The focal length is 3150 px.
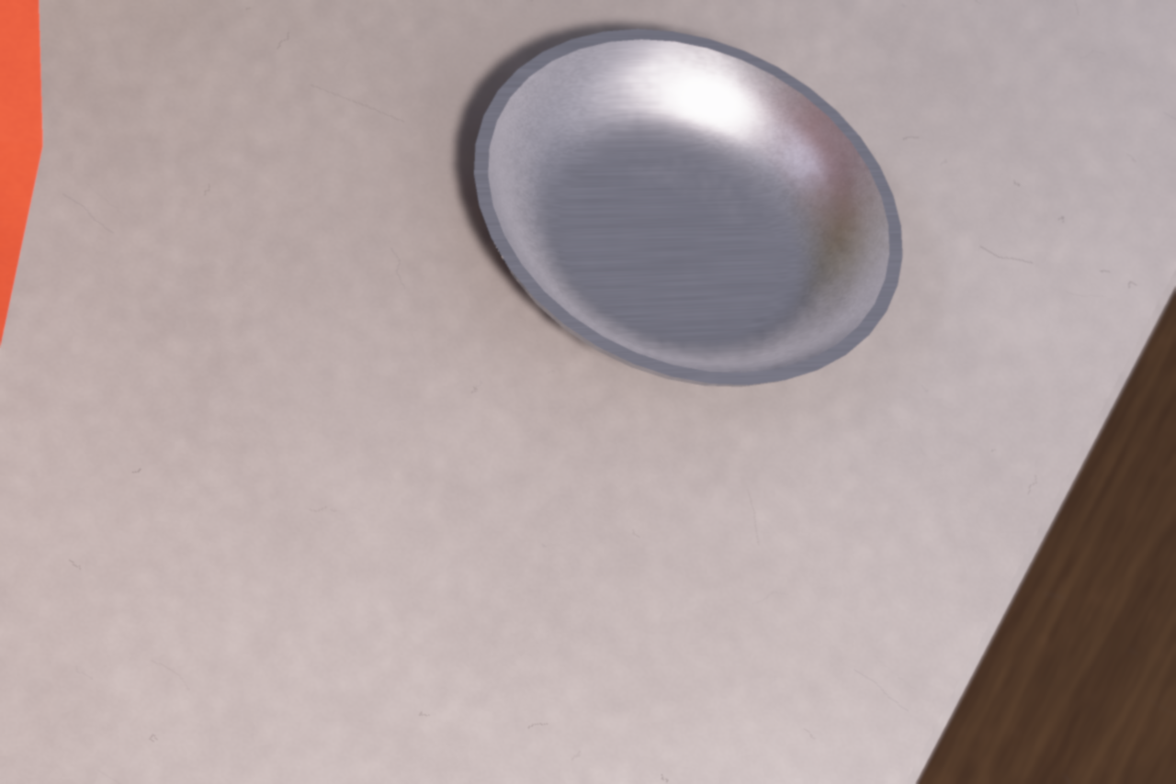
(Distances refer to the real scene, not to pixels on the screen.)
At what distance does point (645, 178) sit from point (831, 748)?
139 millimetres

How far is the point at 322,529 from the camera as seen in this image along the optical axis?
2.018 feet

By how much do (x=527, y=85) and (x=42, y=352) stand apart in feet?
0.40

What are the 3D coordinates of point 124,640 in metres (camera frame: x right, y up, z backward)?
(-0.087, -0.047, -0.589)

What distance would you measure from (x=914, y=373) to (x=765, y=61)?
0.252ft

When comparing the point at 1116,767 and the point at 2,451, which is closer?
the point at 2,451

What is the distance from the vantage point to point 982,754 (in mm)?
1761

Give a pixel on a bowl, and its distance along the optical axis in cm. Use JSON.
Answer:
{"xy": [687, 207], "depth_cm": 68.3}

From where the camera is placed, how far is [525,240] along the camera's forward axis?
2.167 ft

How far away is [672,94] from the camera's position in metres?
0.69

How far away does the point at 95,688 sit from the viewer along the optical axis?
581 mm

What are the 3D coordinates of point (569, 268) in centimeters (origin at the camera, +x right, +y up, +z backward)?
(-0.4, 2.6, -66.4)

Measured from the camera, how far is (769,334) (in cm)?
66.8

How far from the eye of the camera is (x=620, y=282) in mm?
666

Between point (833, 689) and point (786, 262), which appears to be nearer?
point (833, 689)

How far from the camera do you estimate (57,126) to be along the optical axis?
0.65 m

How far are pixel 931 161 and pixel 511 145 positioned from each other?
106 millimetres
